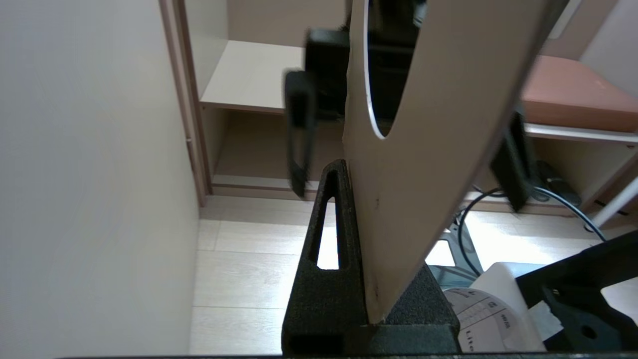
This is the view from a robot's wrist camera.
Prompt: Find how much deeper the point at (618,163) is than the point at (177,43) in this image. Tell me briefly.
Response: By about 17.9 in.

Prompt: How far does the camera sit from the point at (568,121)? Answer in a sentence.
Response: I'd say 46.1 in.

Prompt: At what distance from the camera does the point at (264,301) appear? Answer in a sentence.
Response: The camera is 39.8 in from the point at (264,301).

Prompt: Tell me the depth offset from the point at (46,325) to the point at (120,189). Answer in a sentence.
Response: The point at (120,189) sits 7.9 in further back.

Prompt: How far are the point at (177,43) and the point at (264,301) from each other? Tell me briefly.
Response: ~30.5 in

Prompt: Checking: how far is the point at (40,333) from my camera right now? Tell me briefly.
Response: Estimated at 14.3 in.

